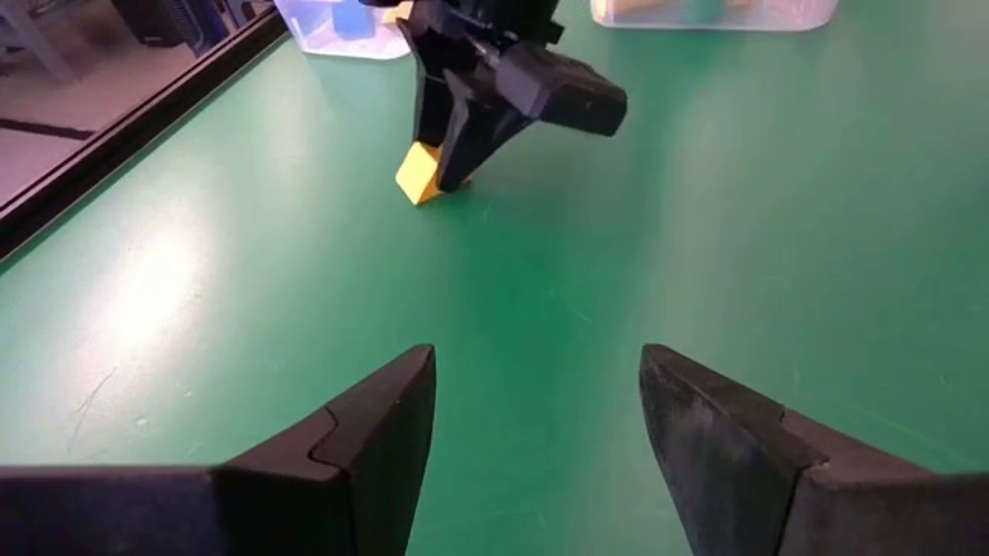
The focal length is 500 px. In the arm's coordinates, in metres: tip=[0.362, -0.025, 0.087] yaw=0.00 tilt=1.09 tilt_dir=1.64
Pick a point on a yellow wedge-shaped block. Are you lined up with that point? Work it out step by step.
Yellow wedge-shaped block: pixel (418, 176)
Spot straight below the gripper: (562, 515)
Gap right in the image: about -0.069 m
Gap up in the image: about 0.188 m
Image right, in the arm's axes = (cos(yaw), sin(yaw)) = (cos(0.00), sin(0.00)) = (1.000, 0.000)
Image up, in the arm's axes = (-sin(yaw), cos(yaw)) = (0.000, 1.000)
Move = gap right * image right + gap up * image up = -0.069 * (1.000, 0.000) + 0.188 * (0.000, 1.000) = (-0.069, 0.188) m
Goal = tip + move = (0.362, -0.025) + (-0.069, 0.188) = (0.293, 0.163) m
Length of the move = sqrt((-0.069)^2 + 0.188^2) = 0.200 m
Lined up (within 0.02 m)? 0.200 >= 0.02, so no
